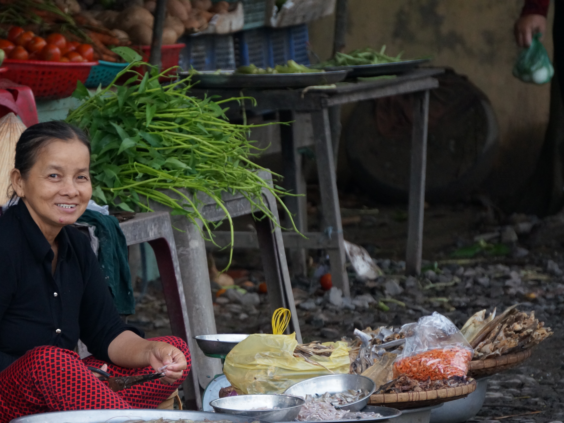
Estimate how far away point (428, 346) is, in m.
15.08
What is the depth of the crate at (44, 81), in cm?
1830.0
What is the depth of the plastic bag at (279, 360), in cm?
1492.0
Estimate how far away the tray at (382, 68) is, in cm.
1910.0
